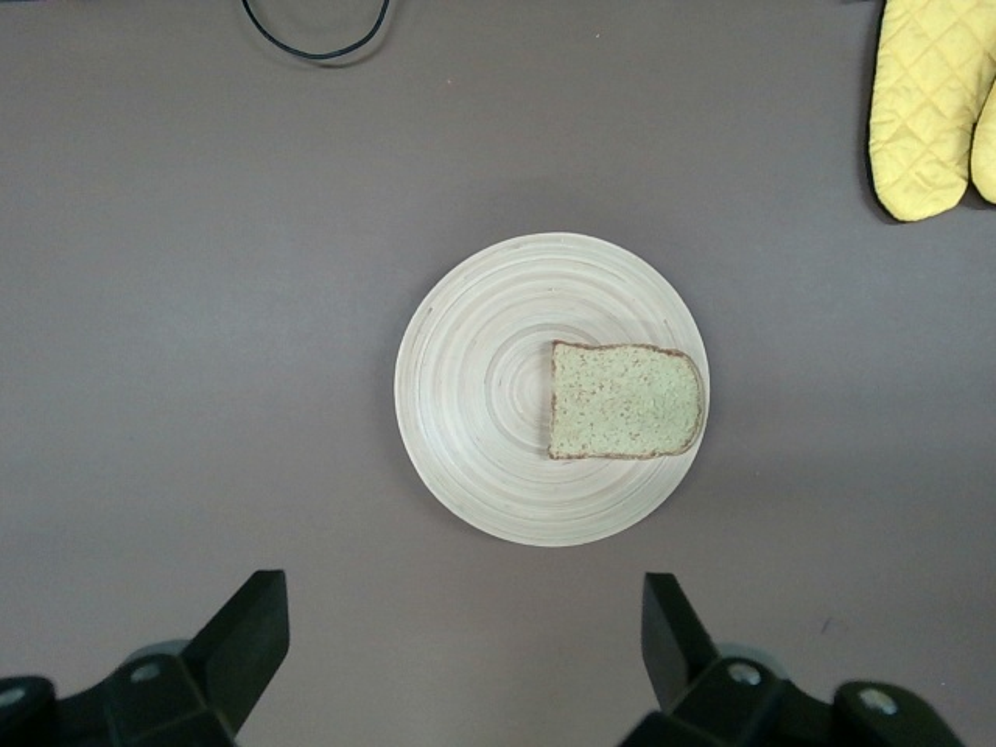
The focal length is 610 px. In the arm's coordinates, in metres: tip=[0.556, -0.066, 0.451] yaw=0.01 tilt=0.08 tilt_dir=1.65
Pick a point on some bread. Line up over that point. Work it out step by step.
Bread: pixel (627, 400)
Going straight down, the gripper lands at: (496, 439)
Gap right in the image ~ 0.126 m
Gap up in the image ~ 0.037 m
Image right, in the arm's axes = (cos(yaw), sin(yaw)) = (cos(0.01), sin(0.01)) = (1.000, 0.010)
Image up, in the arm's axes = (-sin(yaw), cos(yaw)) = (-0.010, 1.000)
Move = gap right * image right + gap up * image up = 0.126 * (1.000, 0.010) + 0.037 * (-0.010, 1.000) = (0.126, 0.038) m
Target = tip + move = (0.556, -0.066) + (0.126, 0.038) = (0.682, -0.028) m
Length of the move = sqrt(0.126**2 + 0.038**2) = 0.132 m
Lined up already (within 0.02 m)? 0.132 >= 0.02, so no
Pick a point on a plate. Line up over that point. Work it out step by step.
Plate: pixel (472, 374)
Going straight down, the gripper lands at: (496, 439)
Gap right in the image ~ -0.022 m
Gap up in the image ~ 0.065 m
Image right, in the arm's axes = (cos(yaw), sin(yaw)) = (cos(0.01), sin(0.01)) = (1.000, 0.010)
Image up, in the arm's axes = (-sin(yaw), cos(yaw)) = (-0.010, 1.000)
Move = gap right * image right + gap up * image up = -0.022 * (1.000, 0.010) + 0.065 * (-0.010, 1.000) = (-0.023, 0.065) m
Target = tip + move = (0.556, -0.066) + (-0.023, 0.065) = (0.533, -0.001) m
Length of the move = sqrt((-0.023)**2 + 0.065**2) = 0.069 m
Lined up already (within 0.02 m)? 0.069 >= 0.02, so no
